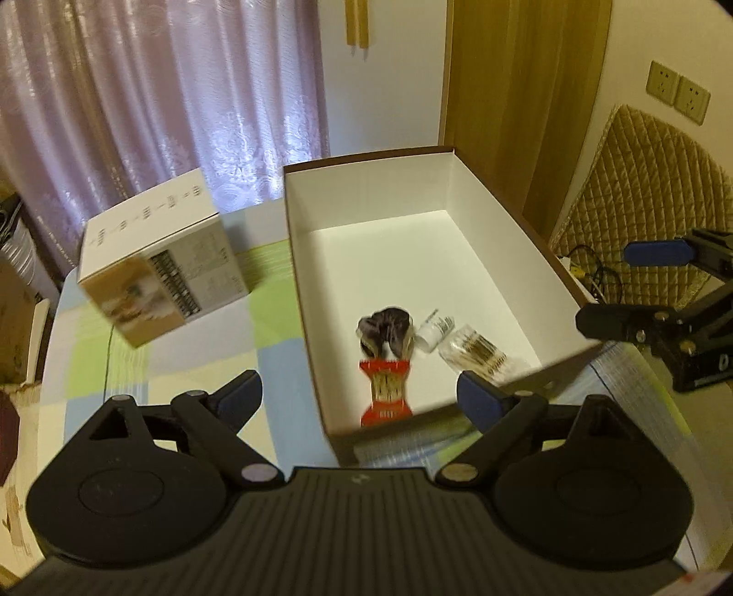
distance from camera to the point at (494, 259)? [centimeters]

41.9

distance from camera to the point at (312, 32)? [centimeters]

99.9

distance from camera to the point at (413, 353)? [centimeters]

37.0

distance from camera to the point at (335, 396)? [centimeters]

33.6

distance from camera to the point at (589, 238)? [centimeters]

76.5

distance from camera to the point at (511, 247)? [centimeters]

36.9

